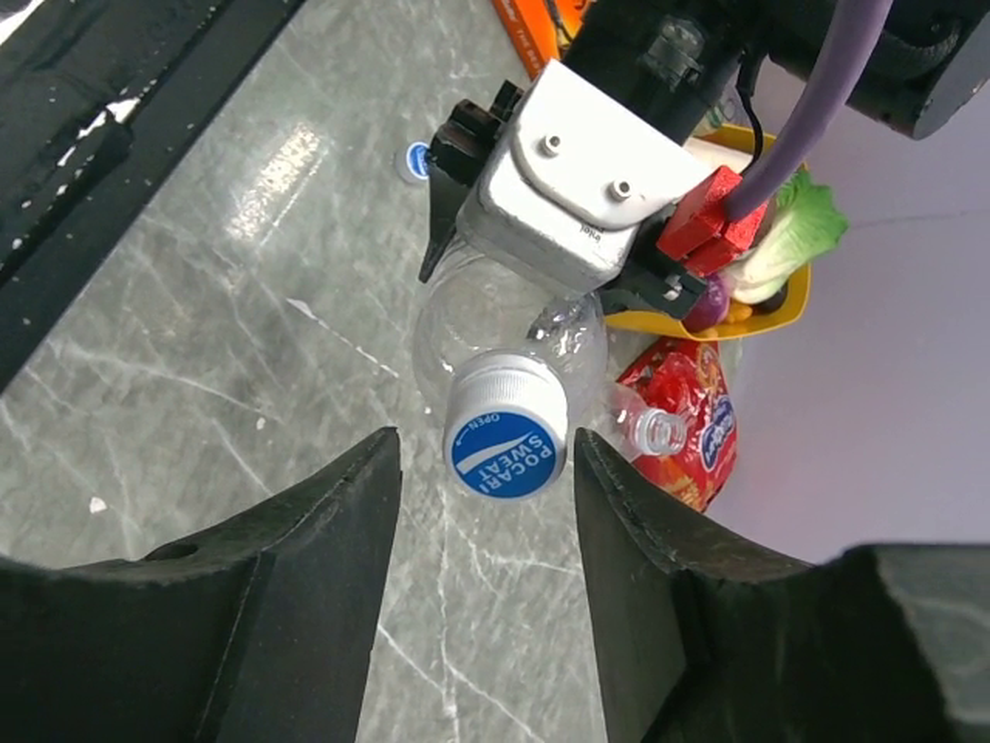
> What's the left-right separation from the fingertips to the blue cap at column 508, row 426, in mm? Just the number. Count left as positive.
-6
